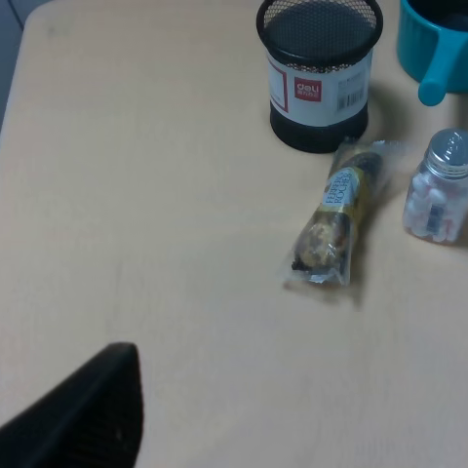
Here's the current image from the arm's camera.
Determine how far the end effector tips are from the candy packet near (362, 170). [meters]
My estimate: 0.31 m.

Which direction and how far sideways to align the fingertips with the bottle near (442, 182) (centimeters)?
It comes to 9 cm to the right.

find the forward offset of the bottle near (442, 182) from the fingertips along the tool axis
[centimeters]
Around 25 cm forward.

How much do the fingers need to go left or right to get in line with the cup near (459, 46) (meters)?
0.12 m to the right, more or less.

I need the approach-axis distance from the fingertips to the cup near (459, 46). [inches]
I'd say 14 in.

